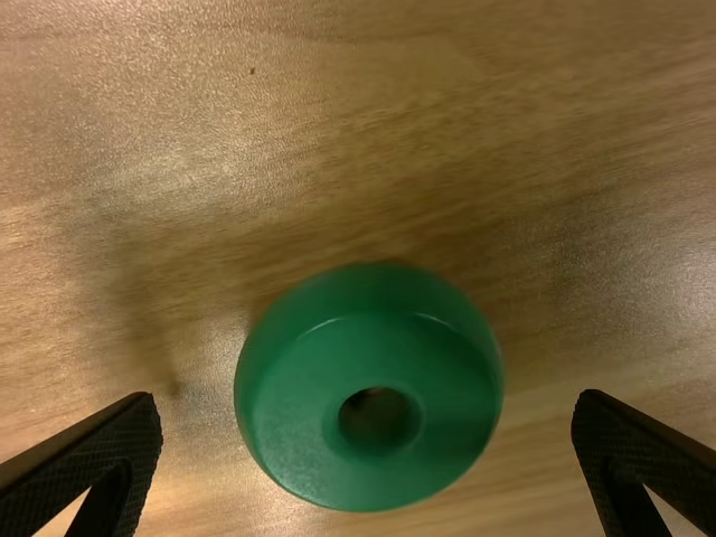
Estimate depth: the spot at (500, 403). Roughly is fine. 9 cm.
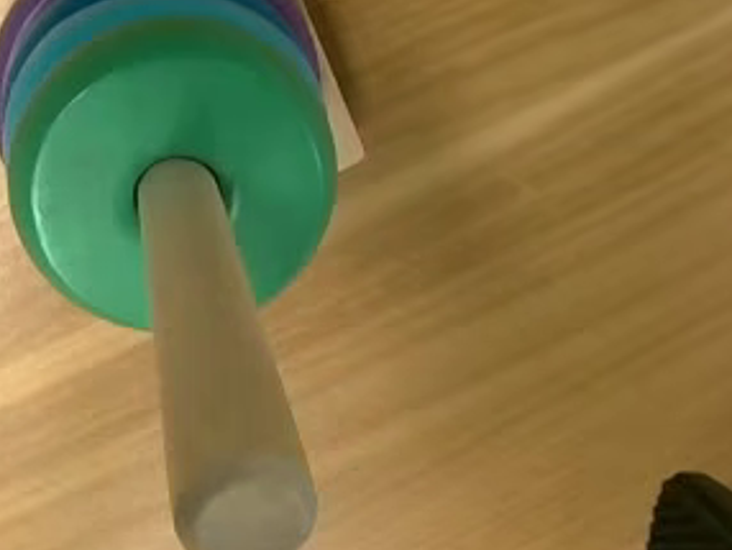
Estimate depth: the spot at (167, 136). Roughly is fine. 16 cm.
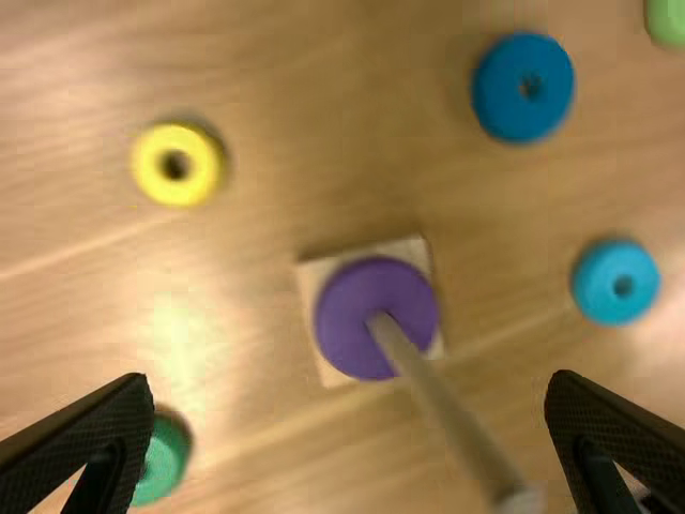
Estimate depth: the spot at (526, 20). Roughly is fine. 27 cm.
